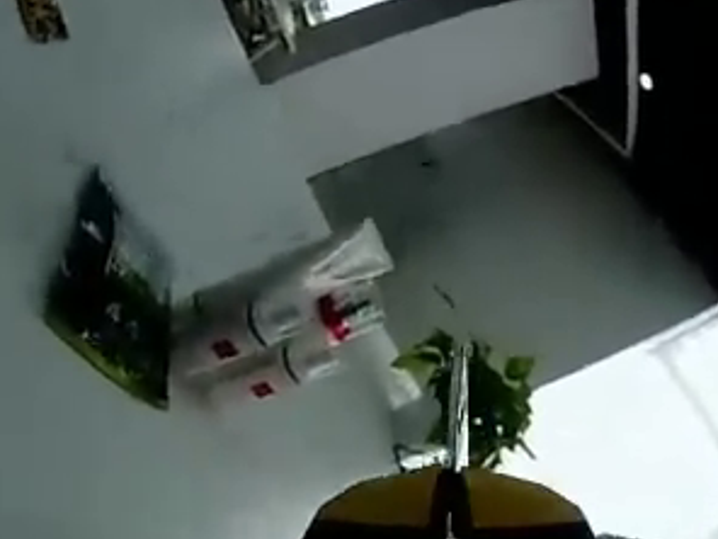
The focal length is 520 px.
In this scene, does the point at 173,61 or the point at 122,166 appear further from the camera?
the point at 173,61

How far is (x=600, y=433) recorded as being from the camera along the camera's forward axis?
226.1 cm

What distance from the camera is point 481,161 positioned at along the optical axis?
11.562 feet

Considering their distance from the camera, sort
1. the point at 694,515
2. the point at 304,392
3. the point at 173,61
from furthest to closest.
the point at 694,515, the point at 304,392, the point at 173,61

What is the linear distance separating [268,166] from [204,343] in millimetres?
625

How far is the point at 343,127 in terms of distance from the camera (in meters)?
2.885

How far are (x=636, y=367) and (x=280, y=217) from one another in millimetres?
2263

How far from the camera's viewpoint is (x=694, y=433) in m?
2.072

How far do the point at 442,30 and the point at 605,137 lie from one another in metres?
1.524

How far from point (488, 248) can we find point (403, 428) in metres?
2.099

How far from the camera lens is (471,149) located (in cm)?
360.6

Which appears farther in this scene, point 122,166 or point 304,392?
point 304,392

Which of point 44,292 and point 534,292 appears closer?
point 44,292

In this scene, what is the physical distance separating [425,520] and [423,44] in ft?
9.252

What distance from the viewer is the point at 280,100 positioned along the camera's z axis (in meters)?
2.689

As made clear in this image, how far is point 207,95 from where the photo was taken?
27.05 inches

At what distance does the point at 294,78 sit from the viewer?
261.3 cm

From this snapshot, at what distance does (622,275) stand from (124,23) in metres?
2.904

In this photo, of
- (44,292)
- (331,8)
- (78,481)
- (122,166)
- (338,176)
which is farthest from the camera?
(331,8)

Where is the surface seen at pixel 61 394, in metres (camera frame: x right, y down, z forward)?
(-0.165, 0.069, 0.241)

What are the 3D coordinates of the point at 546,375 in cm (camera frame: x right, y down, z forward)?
(96.9, 56.8, 252.7)

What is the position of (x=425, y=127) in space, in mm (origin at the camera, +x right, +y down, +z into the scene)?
(388, -847, 2969)

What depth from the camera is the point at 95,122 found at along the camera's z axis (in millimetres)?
363
